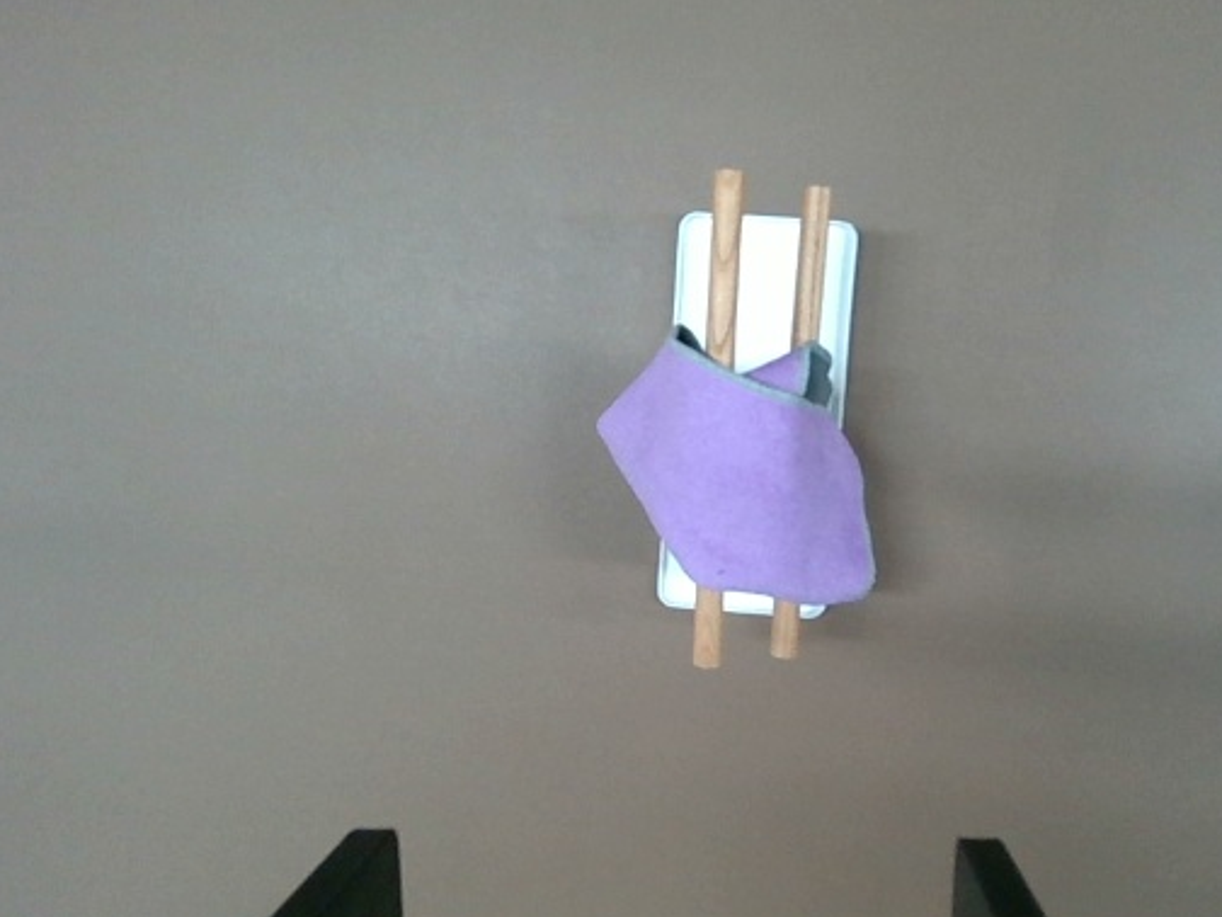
How wide do my fingers need to spread to hold the towel? [centimeters]
10.8
